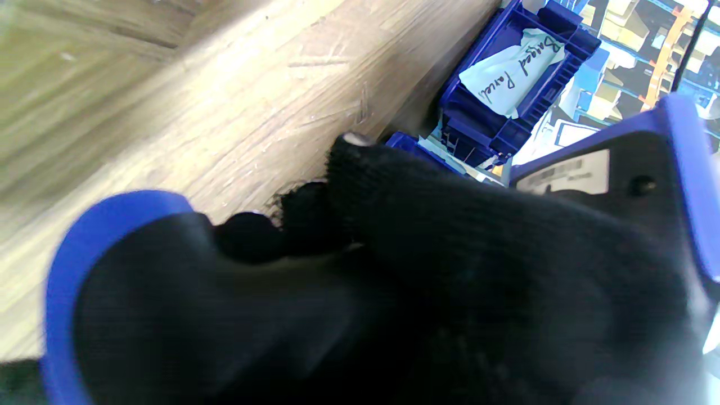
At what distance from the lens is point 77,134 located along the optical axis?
0.288ft

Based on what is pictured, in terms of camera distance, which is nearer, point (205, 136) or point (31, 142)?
point (31, 142)

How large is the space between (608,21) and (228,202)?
1157 millimetres

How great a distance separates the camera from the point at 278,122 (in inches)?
6.69

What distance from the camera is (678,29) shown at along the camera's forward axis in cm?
85.9

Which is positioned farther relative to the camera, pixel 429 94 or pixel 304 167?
pixel 429 94

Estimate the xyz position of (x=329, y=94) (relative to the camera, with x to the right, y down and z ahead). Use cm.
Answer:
(-2.3, -6.7, 19.6)

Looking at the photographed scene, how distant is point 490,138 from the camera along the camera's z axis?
43.0 cm

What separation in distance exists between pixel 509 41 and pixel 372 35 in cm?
33.4

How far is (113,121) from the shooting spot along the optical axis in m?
0.094

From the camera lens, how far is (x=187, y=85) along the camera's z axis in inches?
4.27

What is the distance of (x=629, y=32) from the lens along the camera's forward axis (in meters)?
0.859

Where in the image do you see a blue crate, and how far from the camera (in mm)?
(470, 134), 432 mm

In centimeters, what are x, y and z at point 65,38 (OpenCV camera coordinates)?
(-7.2, -3.9, 7.2)

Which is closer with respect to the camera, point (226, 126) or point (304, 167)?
point (226, 126)

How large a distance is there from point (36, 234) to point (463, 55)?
48.1cm

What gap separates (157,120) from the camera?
0.107 m

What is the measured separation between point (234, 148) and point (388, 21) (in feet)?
0.428
